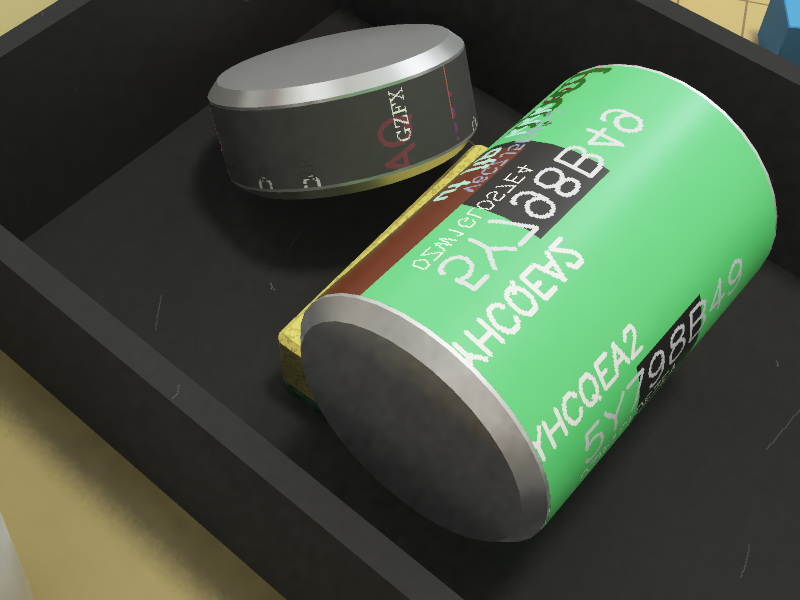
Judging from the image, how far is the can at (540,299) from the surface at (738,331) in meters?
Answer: 0.147 metres
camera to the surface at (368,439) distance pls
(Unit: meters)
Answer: 0.268 metres
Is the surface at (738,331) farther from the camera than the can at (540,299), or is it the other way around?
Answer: The surface at (738,331)
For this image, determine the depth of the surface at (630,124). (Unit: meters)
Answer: 0.263 metres
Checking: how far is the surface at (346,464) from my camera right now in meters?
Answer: 0.325 metres
